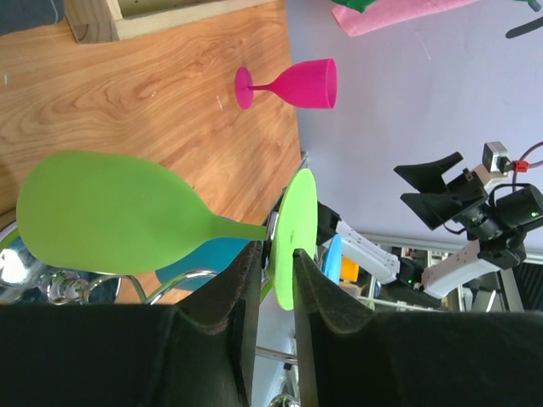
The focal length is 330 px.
The depth at pixel (x=269, y=124) is 29.6 inches.
The depth at pixel (x=498, y=31) is 27.7 inches.
Seen from the camera, pixel (x=317, y=183) lies at a depth of 43.3 inches.
The distance between the lens and pixel (x=332, y=93) is 23.1 inches.
The distance from the camera to pixel (x=238, y=204) is 25.4 inches.
Along the camera's viewing axis, pixel (x=171, y=11) is 13.7 inches out.
In camera coordinates, pixel (x=466, y=65) has a depth of 30.0 inches.
